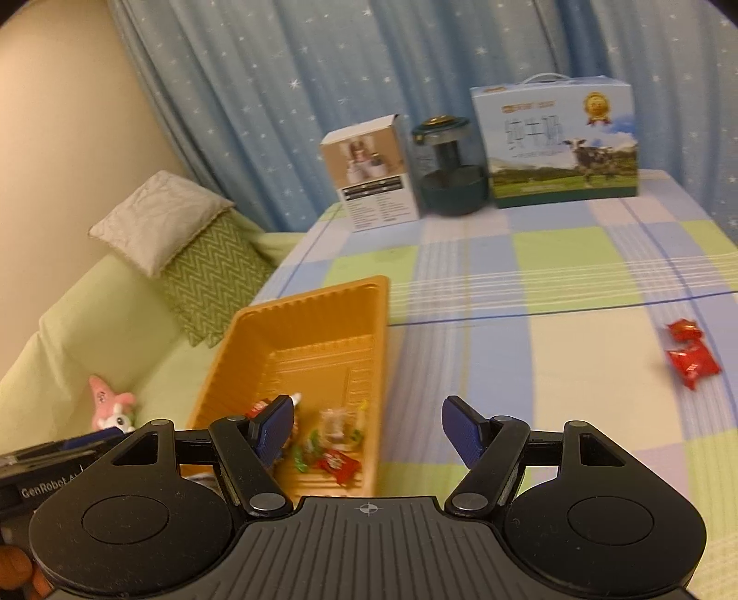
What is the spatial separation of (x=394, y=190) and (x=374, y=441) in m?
0.46

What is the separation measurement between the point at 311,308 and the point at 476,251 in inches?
9.70

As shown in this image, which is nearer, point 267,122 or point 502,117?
point 502,117

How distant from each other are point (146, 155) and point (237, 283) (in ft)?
2.64

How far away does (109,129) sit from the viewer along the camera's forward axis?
1011 millimetres

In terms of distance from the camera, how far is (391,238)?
57.9cm

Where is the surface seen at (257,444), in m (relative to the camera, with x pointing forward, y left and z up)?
(0.091, 0.031, -0.036)

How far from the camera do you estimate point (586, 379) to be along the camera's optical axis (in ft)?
0.90

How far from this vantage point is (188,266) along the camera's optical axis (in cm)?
107.2

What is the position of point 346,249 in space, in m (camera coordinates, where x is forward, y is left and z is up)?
(0.602, 0.037, 0.122)

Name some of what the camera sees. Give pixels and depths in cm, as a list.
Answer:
- orange plastic tray (240,342): 41.8 cm
- plush toy (111,404): 94.2 cm
- small red candy (339,466): 29.1 cm

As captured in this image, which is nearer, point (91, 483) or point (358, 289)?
point (91, 483)

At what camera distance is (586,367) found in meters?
0.28

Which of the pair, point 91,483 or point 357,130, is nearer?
point 91,483

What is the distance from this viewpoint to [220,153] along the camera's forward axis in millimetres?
1212

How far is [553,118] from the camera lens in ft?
1.34

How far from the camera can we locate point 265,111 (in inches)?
39.85

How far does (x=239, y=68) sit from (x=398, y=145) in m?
0.86
